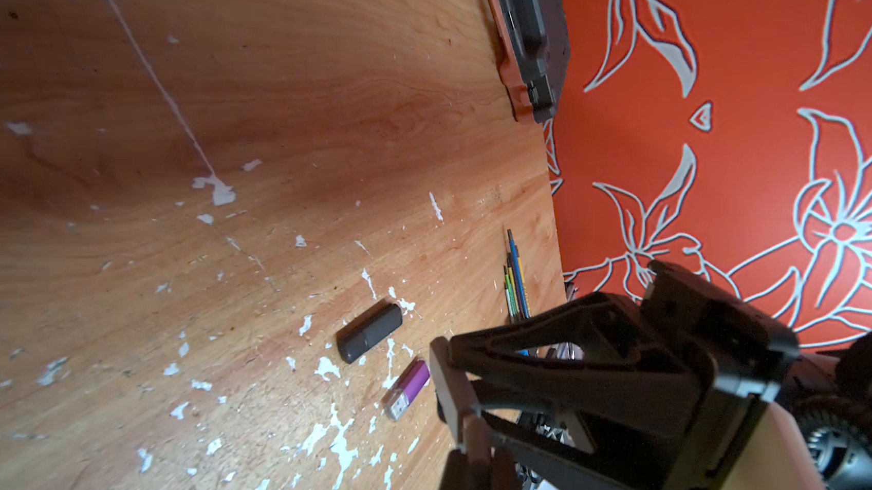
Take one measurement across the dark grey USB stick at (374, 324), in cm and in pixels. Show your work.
Actual size ~ 5.2 cm
Endpoints: (339, 352), (398, 306)
Size in pixels = sqrt((398 - 339)**2 + (352 - 306)**2) = 75 px
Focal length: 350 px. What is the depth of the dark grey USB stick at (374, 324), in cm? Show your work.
Distance from the camera = focal length * actual size / size in pixels = 350 * 5.2 / 75 = 24.3 cm
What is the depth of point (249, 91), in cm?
17.4
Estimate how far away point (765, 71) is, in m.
0.532
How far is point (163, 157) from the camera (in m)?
0.143
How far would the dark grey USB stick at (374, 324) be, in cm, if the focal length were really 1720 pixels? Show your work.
Distance from the camera = focal length * actual size / size in pixels = 1720 * 5.2 / 75 = 119.3 cm
